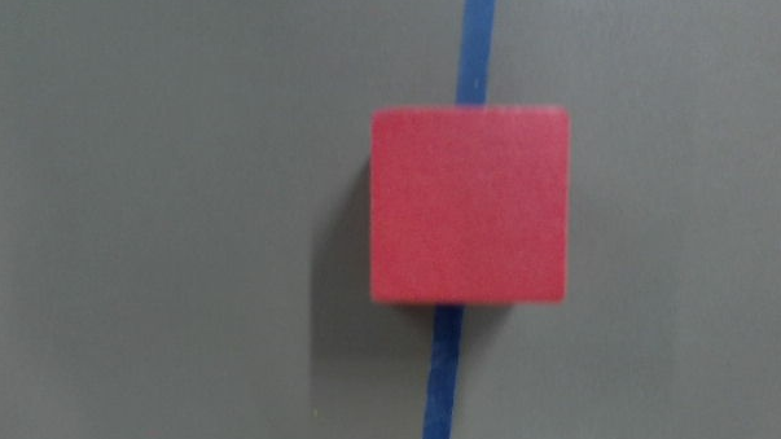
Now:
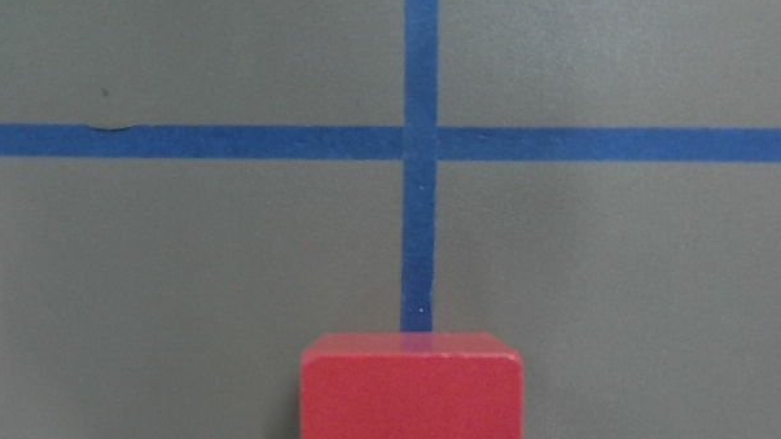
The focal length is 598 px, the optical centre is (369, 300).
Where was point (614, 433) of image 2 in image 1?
[641, 273]
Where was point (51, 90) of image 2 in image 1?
out of view
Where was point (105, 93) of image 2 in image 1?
out of view
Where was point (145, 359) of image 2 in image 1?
[204, 184]
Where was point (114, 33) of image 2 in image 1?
out of view
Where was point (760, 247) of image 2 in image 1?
out of view
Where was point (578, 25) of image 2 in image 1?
out of view
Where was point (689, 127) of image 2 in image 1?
out of view
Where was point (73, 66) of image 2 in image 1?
out of view
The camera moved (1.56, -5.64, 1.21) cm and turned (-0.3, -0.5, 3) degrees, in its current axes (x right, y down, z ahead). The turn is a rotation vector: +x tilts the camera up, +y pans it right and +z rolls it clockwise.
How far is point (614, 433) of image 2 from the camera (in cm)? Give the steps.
In image 1: (641, 273)
Lens distortion: small
Corrected for the turn = (641, 273) rotated by (0.3, 0.5, -3) degrees = (646, 255)
Parallax in y = 255 - 433 = -178 px
Pixels from centre = 255 - 300 = -45 px
Depth = (focal length * move down - pixels from centre * move ahead) / parallax = (598 * (-5.64) - (-45) * 1.21) / (-178) = (-3372.72 - (-54.45)) / (-178) = -3318.27 / (-178) = 18.6 cm
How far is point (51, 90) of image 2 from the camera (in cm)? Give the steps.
In image 1: out of view, so can't triangulate
Depth ≈ 18.6 cm
